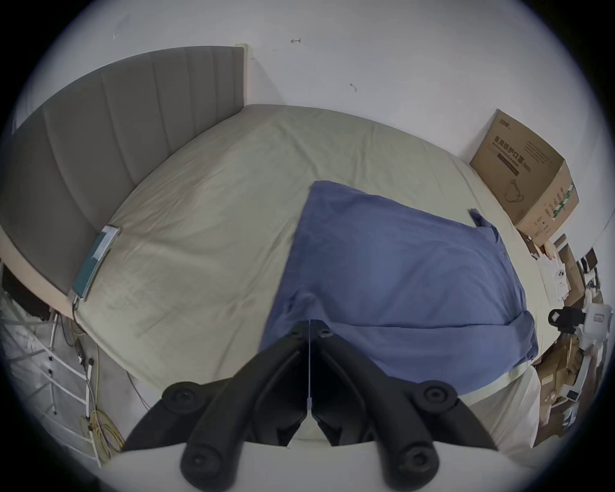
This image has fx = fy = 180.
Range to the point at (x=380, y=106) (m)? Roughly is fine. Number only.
0.74

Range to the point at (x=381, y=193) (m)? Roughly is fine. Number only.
0.38

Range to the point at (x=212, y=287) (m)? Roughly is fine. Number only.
0.21

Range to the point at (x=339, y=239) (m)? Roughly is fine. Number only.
0.28

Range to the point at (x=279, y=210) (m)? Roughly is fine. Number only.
0.31

